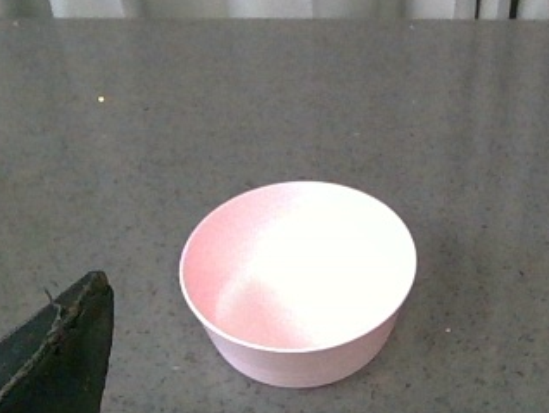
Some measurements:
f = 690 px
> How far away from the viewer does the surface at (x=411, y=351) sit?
approximately 14 in
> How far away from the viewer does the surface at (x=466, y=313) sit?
approximately 15 in
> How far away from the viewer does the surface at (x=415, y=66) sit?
approximately 23 in
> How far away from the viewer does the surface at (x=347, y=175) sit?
approximately 19 in
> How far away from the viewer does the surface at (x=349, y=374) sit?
approximately 14 in
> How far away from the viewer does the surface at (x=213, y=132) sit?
approximately 21 in
